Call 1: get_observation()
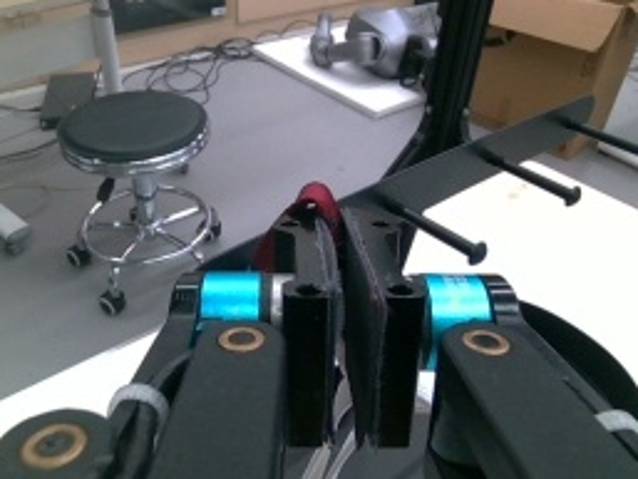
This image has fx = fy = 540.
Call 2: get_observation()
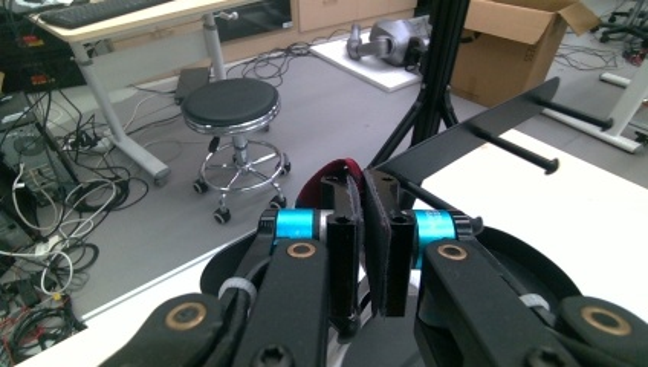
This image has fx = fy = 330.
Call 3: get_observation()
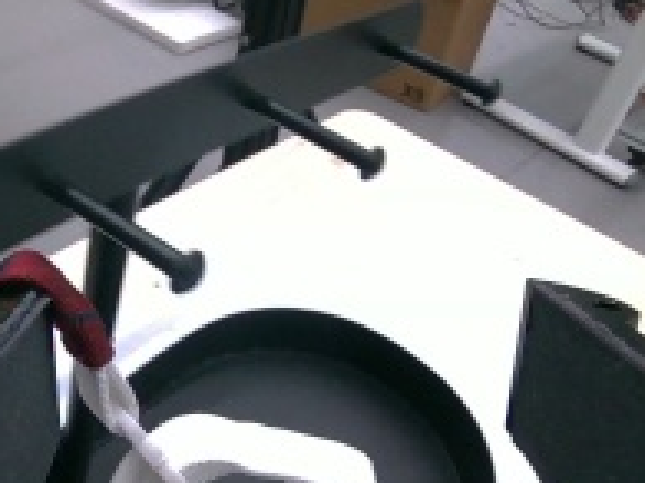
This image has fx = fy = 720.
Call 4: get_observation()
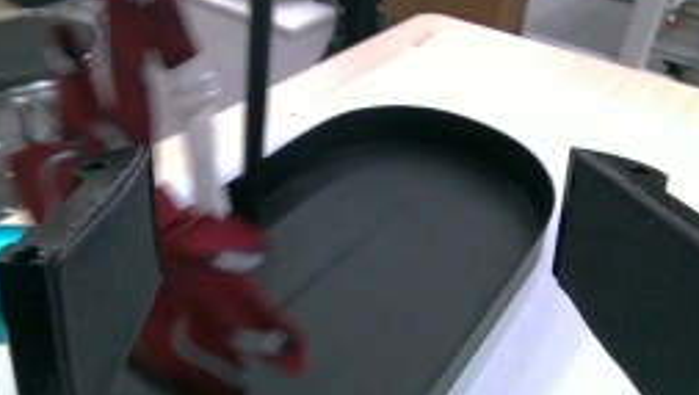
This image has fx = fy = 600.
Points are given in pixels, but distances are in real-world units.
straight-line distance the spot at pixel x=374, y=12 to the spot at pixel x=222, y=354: 4 ft.
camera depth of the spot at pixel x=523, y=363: 1 ft.
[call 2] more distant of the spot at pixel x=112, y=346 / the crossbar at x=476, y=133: The spot at pixel x=112, y=346.
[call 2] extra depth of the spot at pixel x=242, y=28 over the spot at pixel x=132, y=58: 3 ft.
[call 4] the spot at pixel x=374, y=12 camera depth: 5 ft.
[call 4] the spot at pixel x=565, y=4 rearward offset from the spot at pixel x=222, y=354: 8 ft.
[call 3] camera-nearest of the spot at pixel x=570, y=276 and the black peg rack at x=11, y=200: The black peg rack at x=11, y=200.
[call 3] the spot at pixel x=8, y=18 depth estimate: 7 ft.
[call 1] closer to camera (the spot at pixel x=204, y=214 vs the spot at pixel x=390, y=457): The spot at pixel x=390, y=457.
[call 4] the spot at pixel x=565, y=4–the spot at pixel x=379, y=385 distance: 9 ft.
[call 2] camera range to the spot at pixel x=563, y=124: 6 ft.
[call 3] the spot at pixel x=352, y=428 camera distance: 1 ft.
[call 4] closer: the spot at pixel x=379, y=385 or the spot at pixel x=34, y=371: The spot at pixel x=34, y=371.
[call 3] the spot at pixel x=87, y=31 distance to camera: 7 ft.
